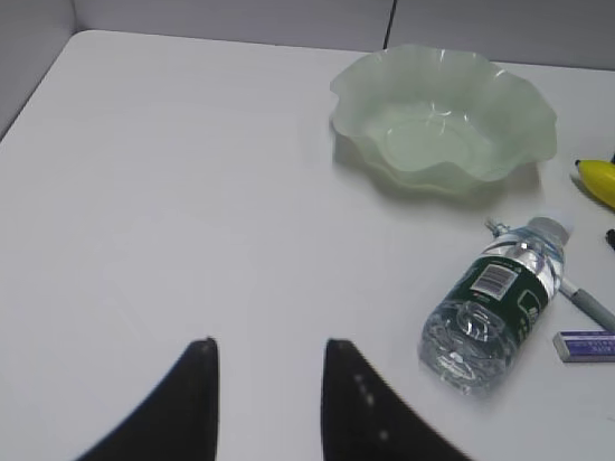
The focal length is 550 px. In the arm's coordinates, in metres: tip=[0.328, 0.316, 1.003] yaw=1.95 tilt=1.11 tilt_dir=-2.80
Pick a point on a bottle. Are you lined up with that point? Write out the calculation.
Bottle: at (484, 319)
Spot straight below the gripper: below the image
Gap right in the image: about 0.158 m
Gap up in the image: about 0.148 m
Image right, in the arm's axes = (cos(yaw), sin(yaw)) = (cos(1.95), sin(1.95)) = (-0.370, 0.929)
Image up, in the arm's axes = (-sin(yaw), cos(yaw)) = (-0.929, -0.370)
Move = gap right * image right + gap up * image up = 0.158 * (-0.370, 0.929) + 0.148 * (-0.929, -0.370) = (-0.196, 0.092) m
New position = tip + move = (0.328, 0.316) + (-0.196, 0.092) = (0.132, 0.408) m
Distance to move = sqrt((-0.196)^2 + 0.092^2) = 0.217 m
Lined up (within 0.02 m)? 0.217 >= 0.02, so no
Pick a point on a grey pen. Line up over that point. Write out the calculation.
Grey pen: at (586, 302)
Spot straight below the gripper: below the image
Gap right in the image: about 0.270 m
Gap up in the image: about 0.200 m
Image right, in the arm's axes = (cos(yaw), sin(yaw)) = (cos(1.95), sin(1.95)) = (-0.370, 0.929)
Image up, in the arm's axes = (-sin(yaw), cos(yaw)) = (-0.929, -0.370)
Move = gap right * image right + gap up * image up = 0.270 * (-0.370, 0.929) + 0.200 * (-0.929, -0.370) = (-0.286, 0.177) m
New position = tip + move = (0.328, 0.316) + (-0.286, 0.177) = (0.042, 0.493) m
Distance to move = sqrt((-0.286)^2 + 0.177^2) = 0.336 m
Lined up before moving (within 0.02 m)? 0.336 >= 0.02, so no
